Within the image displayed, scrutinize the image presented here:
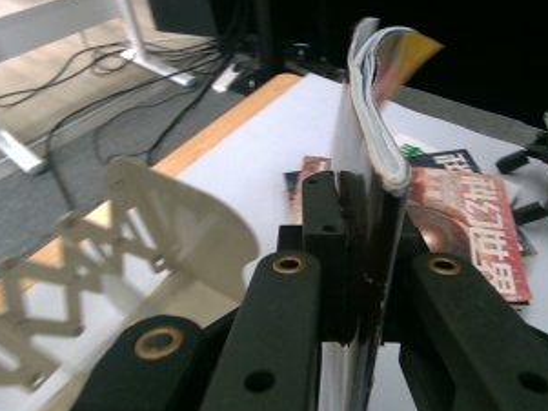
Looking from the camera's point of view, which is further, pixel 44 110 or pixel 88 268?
pixel 44 110

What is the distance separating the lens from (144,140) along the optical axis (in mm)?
1711

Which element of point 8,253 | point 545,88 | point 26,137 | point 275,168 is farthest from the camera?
point 26,137

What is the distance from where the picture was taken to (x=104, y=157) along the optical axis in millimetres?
1657

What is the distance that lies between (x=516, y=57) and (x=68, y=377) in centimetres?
134.8

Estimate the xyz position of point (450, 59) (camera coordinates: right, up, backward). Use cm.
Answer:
(60.2, 50.0, -128.8)

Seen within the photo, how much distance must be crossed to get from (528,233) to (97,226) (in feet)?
1.56

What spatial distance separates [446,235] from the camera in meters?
0.43

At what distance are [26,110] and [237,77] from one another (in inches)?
38.03

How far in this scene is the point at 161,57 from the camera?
2.17 m

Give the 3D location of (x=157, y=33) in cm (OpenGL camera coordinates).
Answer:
(-65.5, 98.3, -234.6)

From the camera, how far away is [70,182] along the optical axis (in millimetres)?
1572

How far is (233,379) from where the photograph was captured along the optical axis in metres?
0.05

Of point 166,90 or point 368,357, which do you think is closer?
point 368,357

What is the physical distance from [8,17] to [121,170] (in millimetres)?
1727

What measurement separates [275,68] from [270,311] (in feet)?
6.16

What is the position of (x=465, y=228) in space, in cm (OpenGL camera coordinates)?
(21.9, -2.6, -43.1)

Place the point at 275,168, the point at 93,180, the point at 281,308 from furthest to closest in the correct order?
the point at 93,180, the point at 275,168, the point at 281,308

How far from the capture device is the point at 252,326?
61mm

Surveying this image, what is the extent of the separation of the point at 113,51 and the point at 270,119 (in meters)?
1.92

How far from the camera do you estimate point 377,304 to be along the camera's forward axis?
0.241 ft

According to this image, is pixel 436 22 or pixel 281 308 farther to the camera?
pixel 436 22

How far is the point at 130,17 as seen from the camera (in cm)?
196.8
